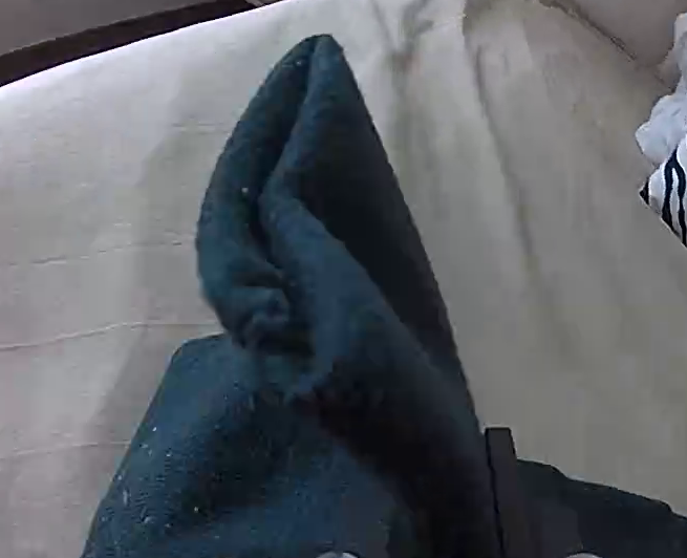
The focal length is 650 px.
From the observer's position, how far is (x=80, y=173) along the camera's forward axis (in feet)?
0.89

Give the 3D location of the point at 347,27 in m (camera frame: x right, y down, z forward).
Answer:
(-0.001, -0.210, 0.514)

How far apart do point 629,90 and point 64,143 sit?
0.91 m

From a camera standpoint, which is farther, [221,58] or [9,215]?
[221,58]

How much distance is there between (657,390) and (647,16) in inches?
51.83

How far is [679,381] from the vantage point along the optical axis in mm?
411

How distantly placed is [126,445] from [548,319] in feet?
0.88

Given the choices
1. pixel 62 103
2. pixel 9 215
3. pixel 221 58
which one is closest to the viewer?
pixel 9 215

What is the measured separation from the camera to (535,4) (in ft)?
3.25

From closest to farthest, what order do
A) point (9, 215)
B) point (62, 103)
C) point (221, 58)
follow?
point (9, 215), point (62, 103), point (221, 58)

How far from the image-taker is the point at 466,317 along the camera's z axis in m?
0.34

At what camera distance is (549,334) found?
370 mm

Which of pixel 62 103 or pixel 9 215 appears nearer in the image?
pixel 9 215

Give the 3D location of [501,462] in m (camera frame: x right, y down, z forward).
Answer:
(0.026, 0.031, 0.104)

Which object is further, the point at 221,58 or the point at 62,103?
the point at 221,58

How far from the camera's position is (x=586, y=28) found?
1096mm

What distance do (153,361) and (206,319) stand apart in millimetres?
32

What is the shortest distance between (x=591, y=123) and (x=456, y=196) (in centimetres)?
35.7

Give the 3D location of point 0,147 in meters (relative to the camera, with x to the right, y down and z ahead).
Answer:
(-0.156, -0.057, 0.256)

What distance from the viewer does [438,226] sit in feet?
1.26

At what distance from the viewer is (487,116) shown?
0.53 meters

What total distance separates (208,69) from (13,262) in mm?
196

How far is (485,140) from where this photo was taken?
0.50 metres
